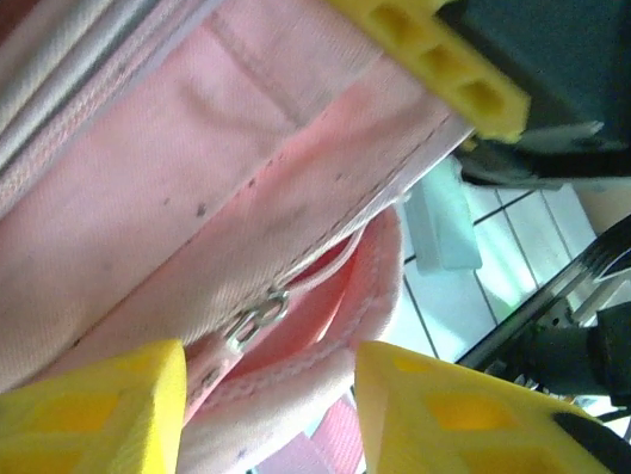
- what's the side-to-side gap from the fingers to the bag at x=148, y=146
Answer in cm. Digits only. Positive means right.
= -2.5
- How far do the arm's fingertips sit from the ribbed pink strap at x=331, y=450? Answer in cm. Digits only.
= 27.3
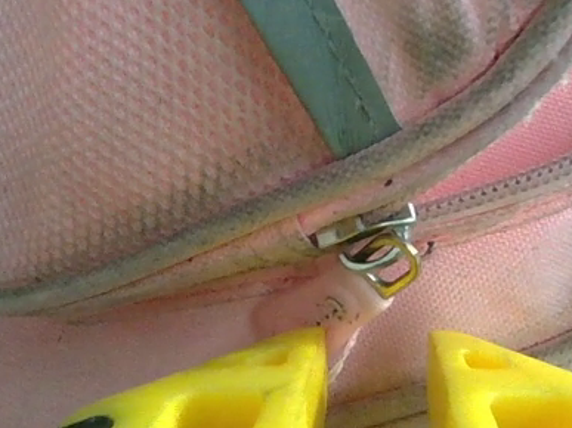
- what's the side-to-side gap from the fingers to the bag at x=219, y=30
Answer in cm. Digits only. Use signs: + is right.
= -2.0
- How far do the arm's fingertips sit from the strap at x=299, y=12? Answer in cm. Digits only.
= 5.6
